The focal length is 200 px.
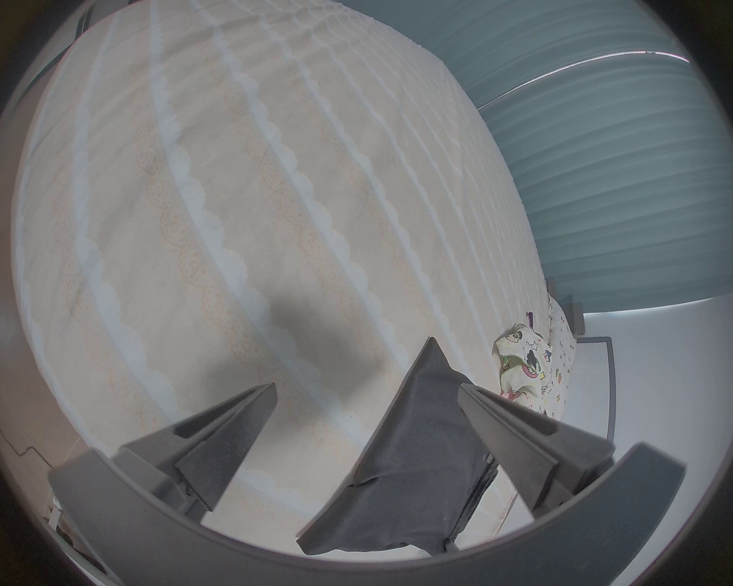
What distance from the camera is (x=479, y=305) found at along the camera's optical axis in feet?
0.964

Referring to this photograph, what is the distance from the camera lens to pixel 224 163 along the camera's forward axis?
105mm

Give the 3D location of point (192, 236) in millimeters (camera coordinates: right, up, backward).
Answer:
(-103, 34, -93)

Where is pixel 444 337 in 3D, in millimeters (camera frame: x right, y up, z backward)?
(97, -54, -226)

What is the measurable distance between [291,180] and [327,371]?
14.5 centimetres

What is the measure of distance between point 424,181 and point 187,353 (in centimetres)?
29.9

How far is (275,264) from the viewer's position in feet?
0.406

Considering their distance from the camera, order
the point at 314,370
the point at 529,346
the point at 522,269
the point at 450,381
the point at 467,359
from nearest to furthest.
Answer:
the point at 314,370 < the point at 450,381 < the point at 467,359 < the point at 529,346 < the point at 522,269

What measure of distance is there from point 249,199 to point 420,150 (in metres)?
0.254

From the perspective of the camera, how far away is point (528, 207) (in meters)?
1.055

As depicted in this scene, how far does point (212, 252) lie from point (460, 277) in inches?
10.98

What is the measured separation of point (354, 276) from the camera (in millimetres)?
159

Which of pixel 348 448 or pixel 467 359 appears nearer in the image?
pixel 348 448

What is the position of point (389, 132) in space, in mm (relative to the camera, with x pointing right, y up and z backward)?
(32, 205, -210)

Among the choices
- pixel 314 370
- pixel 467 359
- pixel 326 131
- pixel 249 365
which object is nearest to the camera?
pixel 249 365

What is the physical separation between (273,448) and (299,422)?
26 mm

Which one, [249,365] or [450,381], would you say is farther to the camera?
[450,381]

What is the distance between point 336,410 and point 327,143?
0.230 metres

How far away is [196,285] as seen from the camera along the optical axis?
9.3 cm

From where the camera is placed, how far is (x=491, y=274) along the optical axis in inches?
13.47

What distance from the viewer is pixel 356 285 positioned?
0.159m

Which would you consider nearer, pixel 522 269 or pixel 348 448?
pixel 348 448

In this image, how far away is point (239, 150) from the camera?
11.0 cm
